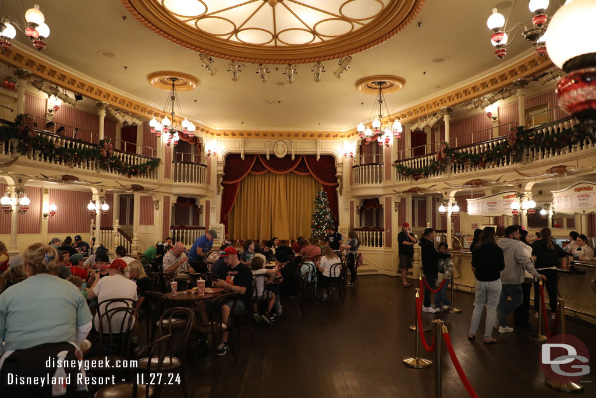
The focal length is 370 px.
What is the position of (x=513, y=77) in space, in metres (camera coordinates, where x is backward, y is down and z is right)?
(-8.57, -2.78, 4.95)

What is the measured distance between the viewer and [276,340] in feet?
17.1

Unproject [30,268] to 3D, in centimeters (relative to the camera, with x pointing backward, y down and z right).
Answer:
(-238, 44, -170)

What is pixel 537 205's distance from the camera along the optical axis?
11.4 meters

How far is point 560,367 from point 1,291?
6.19 meters

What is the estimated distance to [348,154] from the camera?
1439 cm

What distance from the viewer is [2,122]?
7410 mm

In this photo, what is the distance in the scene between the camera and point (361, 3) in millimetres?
6180

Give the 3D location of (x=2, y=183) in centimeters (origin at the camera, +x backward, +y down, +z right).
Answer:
(-1029, -42, -813)

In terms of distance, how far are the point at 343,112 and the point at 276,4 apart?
20.8ft

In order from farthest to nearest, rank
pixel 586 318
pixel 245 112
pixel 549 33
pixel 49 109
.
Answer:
pixel 245 112, pixel 49 109, pixel 586 318, pixel 549 33

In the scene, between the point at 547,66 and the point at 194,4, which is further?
the point at 547,66

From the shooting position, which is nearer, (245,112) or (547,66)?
(547,66)

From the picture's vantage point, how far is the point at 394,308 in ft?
24.0

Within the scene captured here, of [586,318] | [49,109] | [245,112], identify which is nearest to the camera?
[586,318]

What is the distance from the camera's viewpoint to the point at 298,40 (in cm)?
760

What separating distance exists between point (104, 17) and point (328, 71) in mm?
4790

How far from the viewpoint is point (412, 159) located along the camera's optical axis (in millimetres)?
11695

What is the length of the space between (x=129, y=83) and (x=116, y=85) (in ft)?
1.49

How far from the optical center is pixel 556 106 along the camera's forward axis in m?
9.05

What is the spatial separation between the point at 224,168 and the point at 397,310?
31.3 ft

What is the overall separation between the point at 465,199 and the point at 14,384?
13.3 meters

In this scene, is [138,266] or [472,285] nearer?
[138,266]
